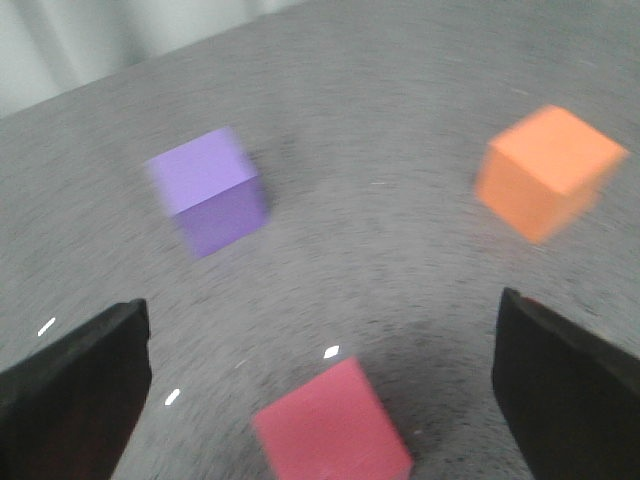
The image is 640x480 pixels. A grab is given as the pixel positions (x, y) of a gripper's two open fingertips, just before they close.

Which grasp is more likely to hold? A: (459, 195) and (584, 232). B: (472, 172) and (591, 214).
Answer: B

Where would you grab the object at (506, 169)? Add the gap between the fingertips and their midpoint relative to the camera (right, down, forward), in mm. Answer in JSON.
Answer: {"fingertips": [[481, 159], [611, 195]], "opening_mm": 90, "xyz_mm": [161, -30, 357]}

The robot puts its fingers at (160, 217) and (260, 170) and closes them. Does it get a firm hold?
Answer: Yes

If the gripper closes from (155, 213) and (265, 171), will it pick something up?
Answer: Yes

